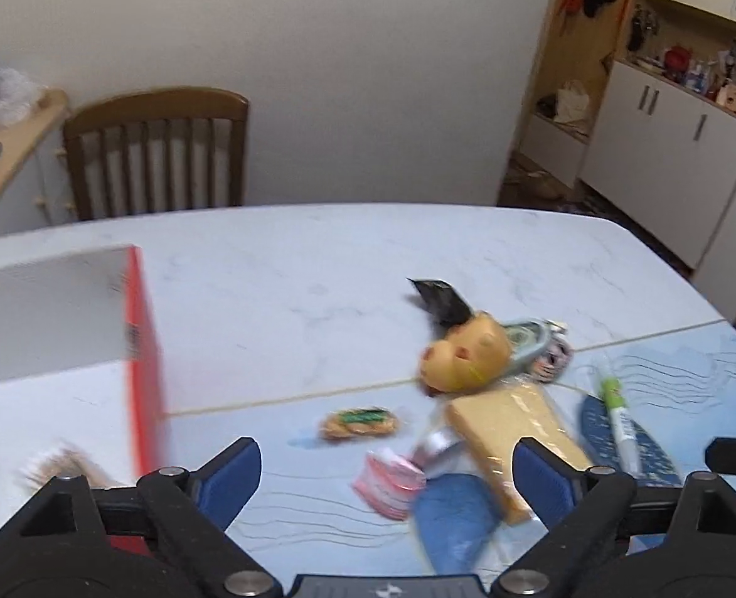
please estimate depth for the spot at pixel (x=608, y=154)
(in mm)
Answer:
2378
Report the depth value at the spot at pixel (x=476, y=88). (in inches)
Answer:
49.7
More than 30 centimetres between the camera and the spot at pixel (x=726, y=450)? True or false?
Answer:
false
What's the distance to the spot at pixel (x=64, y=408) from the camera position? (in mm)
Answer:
306
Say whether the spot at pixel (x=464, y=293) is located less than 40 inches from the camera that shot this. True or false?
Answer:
true
